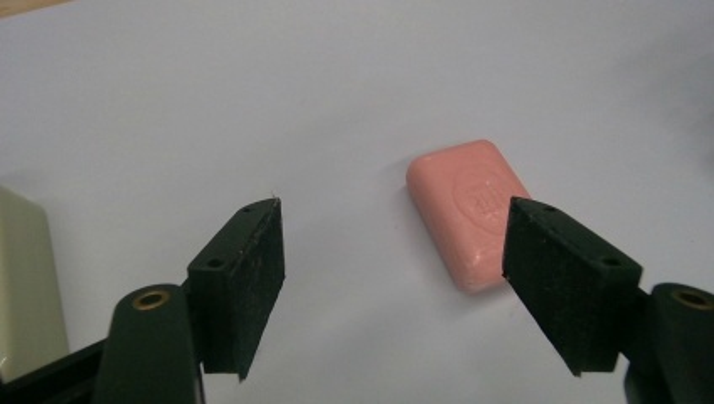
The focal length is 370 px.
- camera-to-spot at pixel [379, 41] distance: 11.3 inches.
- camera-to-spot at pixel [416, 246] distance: 8.0 inches.
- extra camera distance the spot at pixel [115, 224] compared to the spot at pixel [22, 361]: 2.2 inches.
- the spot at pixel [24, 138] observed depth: 9.1 inches.
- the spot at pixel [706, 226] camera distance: 8.5 inches.
